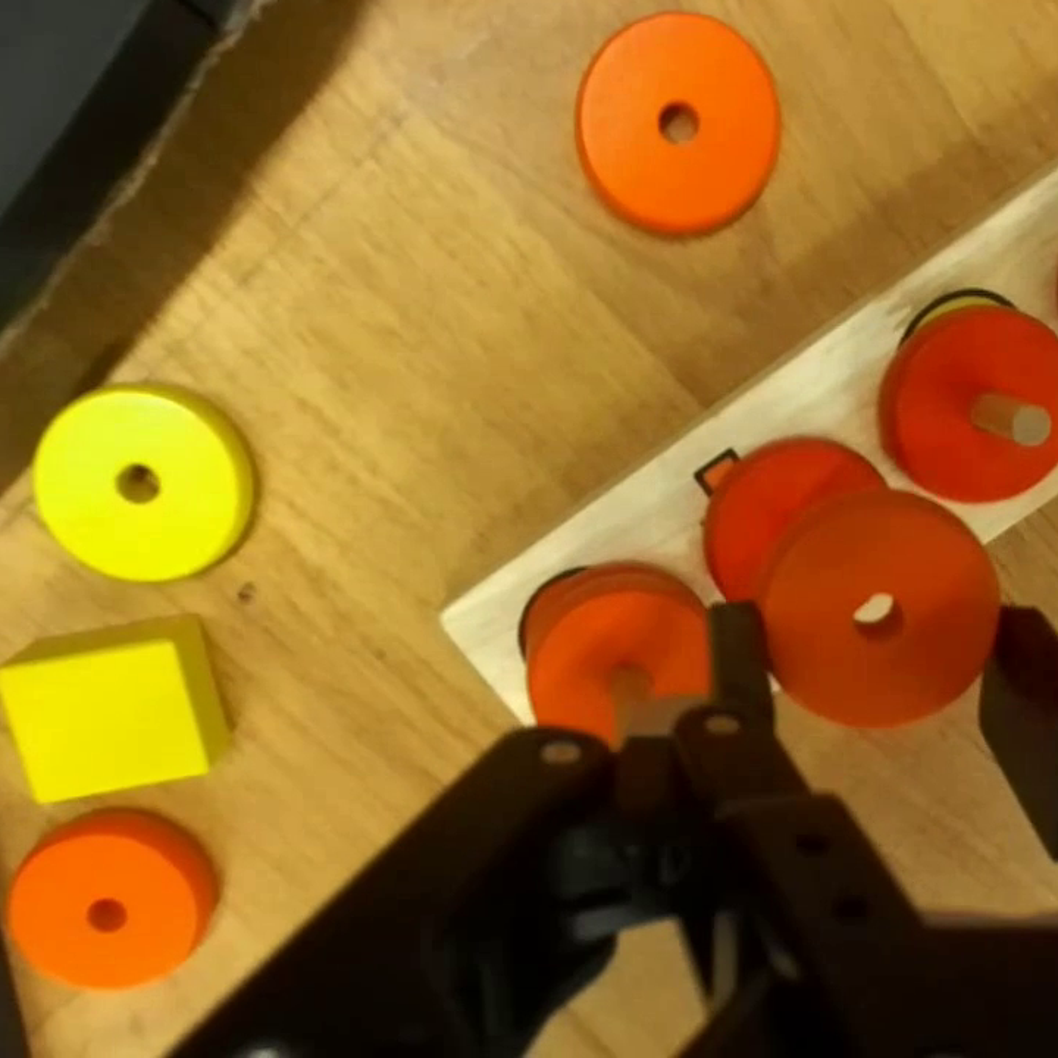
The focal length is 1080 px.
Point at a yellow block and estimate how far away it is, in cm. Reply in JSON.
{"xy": [113, 720], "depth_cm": 20.1}
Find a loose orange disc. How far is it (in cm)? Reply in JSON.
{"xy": [651, 171], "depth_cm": 19.2}
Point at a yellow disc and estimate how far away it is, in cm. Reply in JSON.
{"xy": [171, 506], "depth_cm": 19.8}
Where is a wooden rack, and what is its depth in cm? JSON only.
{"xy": [839, 378], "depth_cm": 20.4}
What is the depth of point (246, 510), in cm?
20.3
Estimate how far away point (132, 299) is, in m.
0.20
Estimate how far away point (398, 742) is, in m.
0.22
